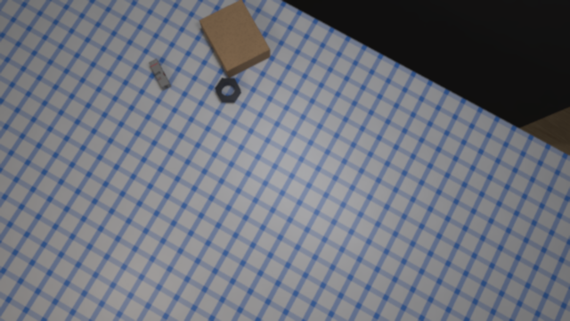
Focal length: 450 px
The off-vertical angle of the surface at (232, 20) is 90°.
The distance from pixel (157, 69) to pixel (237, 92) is 0.145 meters.
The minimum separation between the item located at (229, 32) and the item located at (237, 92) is 0.006 meters.
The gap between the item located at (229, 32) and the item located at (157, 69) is 0.095 meters.
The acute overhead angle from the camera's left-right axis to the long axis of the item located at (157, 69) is 61°.
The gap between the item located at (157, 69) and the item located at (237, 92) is 0.078 meters.
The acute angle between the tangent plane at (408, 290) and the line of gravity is 90°.
